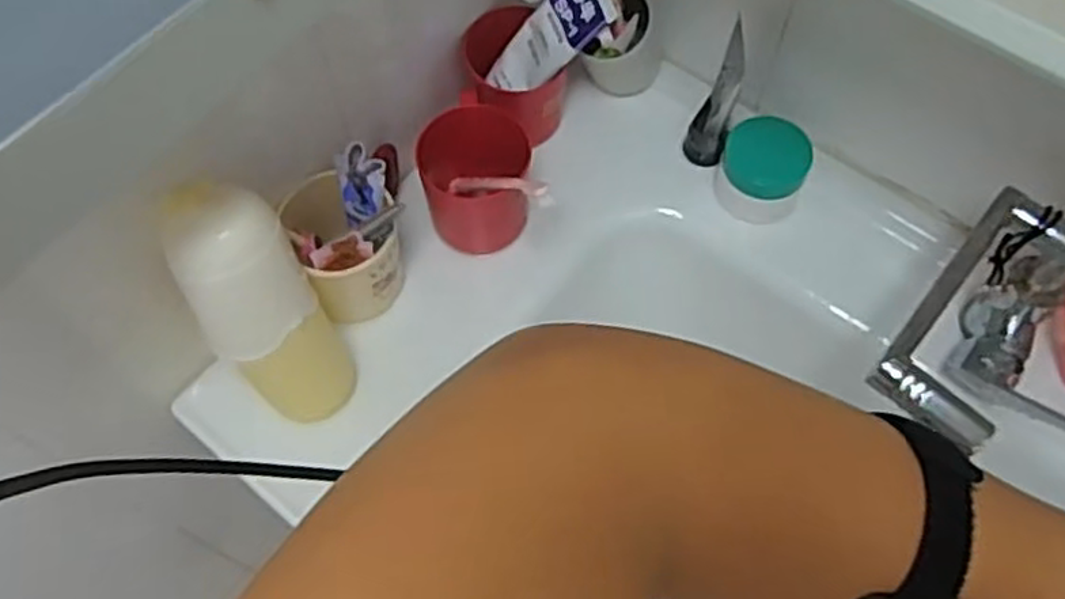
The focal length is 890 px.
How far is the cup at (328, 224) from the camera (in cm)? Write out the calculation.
Opposite edges: (316, 174), (383, 314)
Actual size ≈ 11.9 cm
Size in the image = √((383 − 316)² + (314 − 174)²) = 155 px
Depth = focal length × actual size / size in the image = 890 × 11.9 / 155 = 68.3 cm
